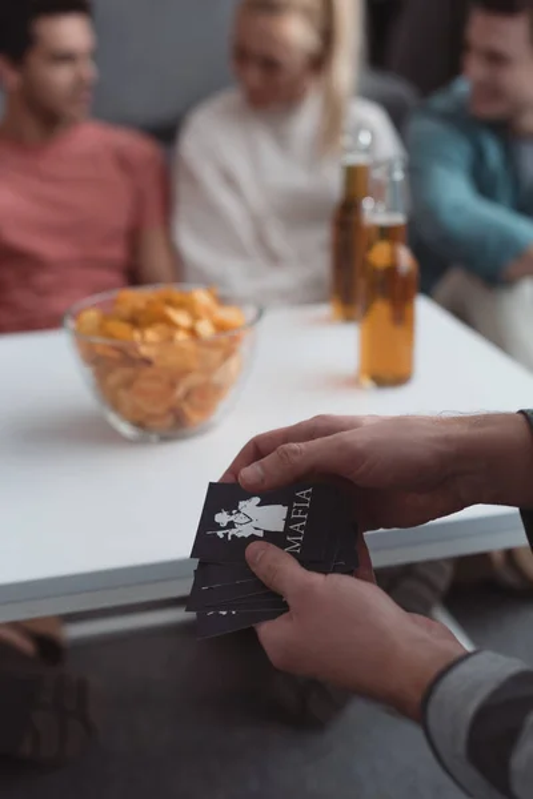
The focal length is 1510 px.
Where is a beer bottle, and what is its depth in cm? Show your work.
Location: (389, 285)
Opposite edges: (387, 384), (389, 163)
Size in pixels = √((389 − 387)² + (384 − 163)²) = 221 px
Real size ≈ 22.4 cm
Distance from the camera = focal length × real size / size in pixels = 1510 × 22.4 / 221 = 153.0 cm
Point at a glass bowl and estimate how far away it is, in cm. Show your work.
Location: (164, 370)
Opposite edges: (81, 366), (245, 376)
Size in pixels = √((245 − 81)² + (376 − 366)²) = 164 px
Real size ≈ 15.4 cm
Distance from the camera = focal length × real size / size in pixels = 1510 × 15.4 / 164 = 141.8 cm
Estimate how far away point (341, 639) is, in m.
1.064
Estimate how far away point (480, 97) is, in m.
2.203
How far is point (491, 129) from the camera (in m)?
2.242
